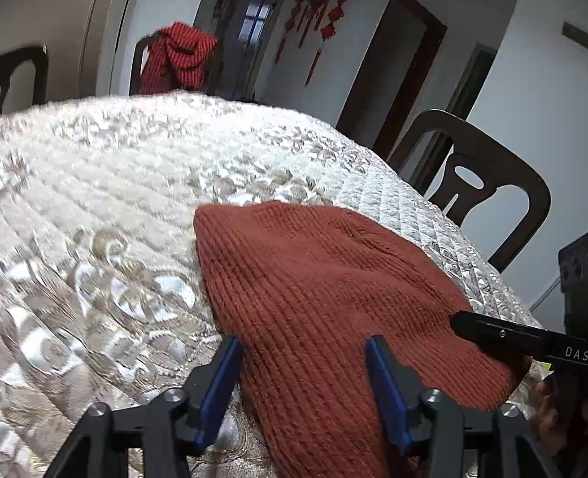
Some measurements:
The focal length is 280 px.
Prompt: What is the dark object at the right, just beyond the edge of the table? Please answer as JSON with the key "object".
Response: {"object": "chair"}

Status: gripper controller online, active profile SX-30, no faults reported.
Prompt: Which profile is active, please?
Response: SX-30

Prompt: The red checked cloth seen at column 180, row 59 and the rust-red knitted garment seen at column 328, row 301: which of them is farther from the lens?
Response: red checked cloth

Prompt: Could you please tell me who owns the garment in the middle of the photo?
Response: The photo can't show that.

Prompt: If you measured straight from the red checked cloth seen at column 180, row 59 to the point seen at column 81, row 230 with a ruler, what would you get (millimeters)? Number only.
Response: 1065

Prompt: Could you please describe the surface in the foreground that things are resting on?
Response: A table with a shiny, patterned covering

